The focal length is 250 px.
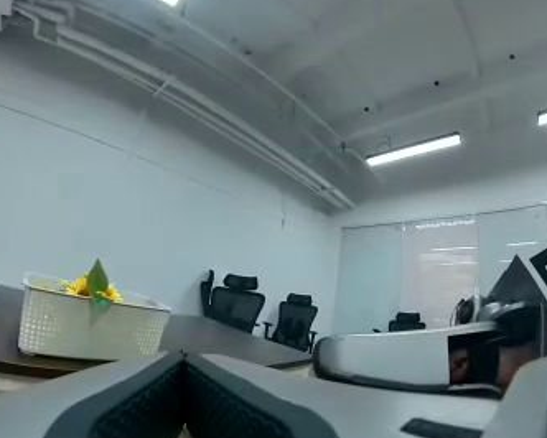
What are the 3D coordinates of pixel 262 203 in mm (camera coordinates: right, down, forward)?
(-139, -212, 3417)

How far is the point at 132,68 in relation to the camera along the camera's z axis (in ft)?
5.87

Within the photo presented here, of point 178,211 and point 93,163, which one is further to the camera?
point 178,211

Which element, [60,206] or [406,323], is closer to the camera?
[60,206]

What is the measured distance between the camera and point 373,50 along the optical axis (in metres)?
2.66

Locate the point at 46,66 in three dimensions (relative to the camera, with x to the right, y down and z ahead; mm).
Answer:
(-2013, -1537, 1484)

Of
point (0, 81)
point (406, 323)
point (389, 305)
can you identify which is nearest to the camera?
point (0, 81)

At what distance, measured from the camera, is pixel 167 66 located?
2361 mm

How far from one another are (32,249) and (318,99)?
381.0 cm

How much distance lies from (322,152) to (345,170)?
487mm

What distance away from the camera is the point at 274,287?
3.35 meters

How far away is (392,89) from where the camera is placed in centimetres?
315.0

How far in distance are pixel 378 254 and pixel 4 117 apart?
16.125 ft

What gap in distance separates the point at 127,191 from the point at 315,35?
2.64 m

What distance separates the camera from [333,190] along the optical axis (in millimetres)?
3824

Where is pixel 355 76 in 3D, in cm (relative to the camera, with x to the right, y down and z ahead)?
(111.3, -176.9, 303.6)

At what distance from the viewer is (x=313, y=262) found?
4.12 m

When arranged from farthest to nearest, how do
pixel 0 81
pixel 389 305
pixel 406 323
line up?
pixel 389 305, pixel 406 323, pixel 0 81

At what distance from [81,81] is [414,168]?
4.64 meters

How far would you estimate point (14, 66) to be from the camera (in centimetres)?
123.6

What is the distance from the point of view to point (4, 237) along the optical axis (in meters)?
1.17

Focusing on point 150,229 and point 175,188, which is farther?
point 175,188

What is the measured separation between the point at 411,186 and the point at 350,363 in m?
4.40
